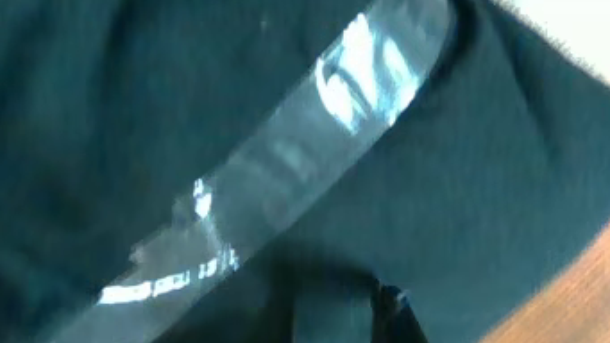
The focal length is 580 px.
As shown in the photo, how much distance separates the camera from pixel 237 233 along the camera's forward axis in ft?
0.395

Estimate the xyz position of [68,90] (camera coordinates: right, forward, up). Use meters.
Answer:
(-0.041, 0.099, 0.014)

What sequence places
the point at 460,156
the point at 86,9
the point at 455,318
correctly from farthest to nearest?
the point at 455,318
the point at 460,156
the point at 86,9

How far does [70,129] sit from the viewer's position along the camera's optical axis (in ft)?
0.337

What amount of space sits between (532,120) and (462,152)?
0.054ft

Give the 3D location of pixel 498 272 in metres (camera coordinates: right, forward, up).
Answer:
(0.046, 0.140, -0.024)

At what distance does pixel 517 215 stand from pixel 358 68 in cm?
5.2

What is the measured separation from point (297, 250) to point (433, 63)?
48 millimetres

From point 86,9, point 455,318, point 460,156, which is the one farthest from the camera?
point 455,318

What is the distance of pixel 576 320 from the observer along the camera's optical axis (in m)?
0.171

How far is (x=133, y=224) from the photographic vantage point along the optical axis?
116mm

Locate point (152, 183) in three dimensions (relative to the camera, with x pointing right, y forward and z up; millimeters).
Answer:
(-29, 111, -2)

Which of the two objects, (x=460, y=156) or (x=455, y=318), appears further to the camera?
(x=455, y=318)

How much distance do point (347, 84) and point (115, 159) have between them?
45mm

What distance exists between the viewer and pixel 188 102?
0.338 ft

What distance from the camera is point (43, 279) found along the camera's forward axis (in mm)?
122

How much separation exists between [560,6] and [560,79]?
0.049ft

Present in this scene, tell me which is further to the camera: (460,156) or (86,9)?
(460,156)

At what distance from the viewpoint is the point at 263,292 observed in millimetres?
128

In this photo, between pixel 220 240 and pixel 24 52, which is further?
pixel 220 240

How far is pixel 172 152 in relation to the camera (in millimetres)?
108

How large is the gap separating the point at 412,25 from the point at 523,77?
0.092 ft

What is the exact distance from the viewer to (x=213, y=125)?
106 millimetres
